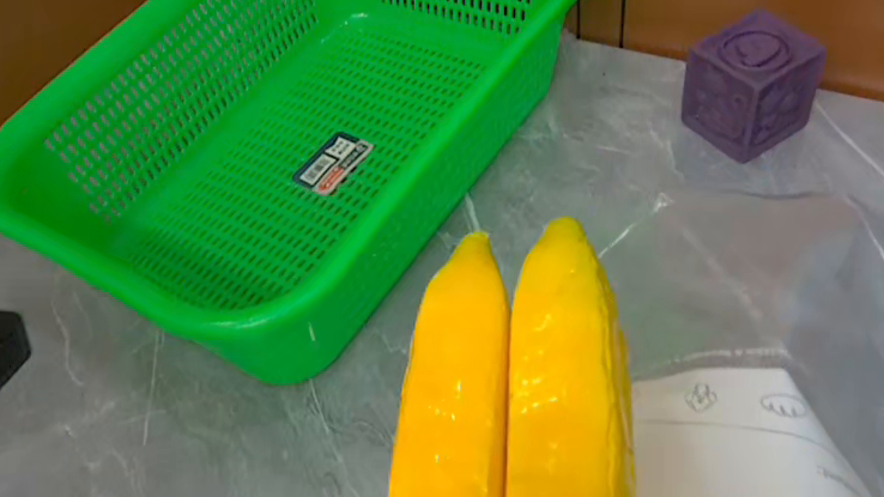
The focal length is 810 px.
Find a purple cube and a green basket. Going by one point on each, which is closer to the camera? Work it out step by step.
Purple cube: at (755, 72), depth ~ 47.5 cm
Green basket: at (243, 162), depth ~ 59.0 cm
Depths: 47.5 < 59.0
Closer to the camera: purple cube
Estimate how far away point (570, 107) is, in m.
0.56
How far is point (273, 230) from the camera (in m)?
0.54
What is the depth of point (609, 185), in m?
0.52
